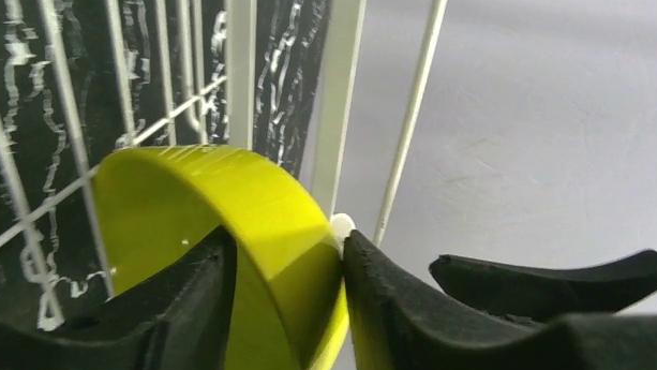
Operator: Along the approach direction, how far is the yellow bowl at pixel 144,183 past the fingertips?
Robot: 2.3 cm
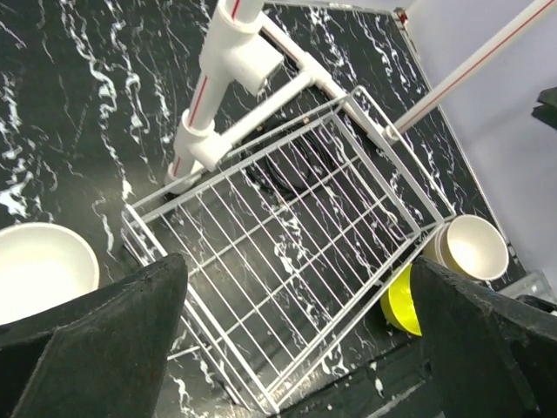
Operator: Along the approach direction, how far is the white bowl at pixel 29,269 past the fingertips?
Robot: 12.3 cm
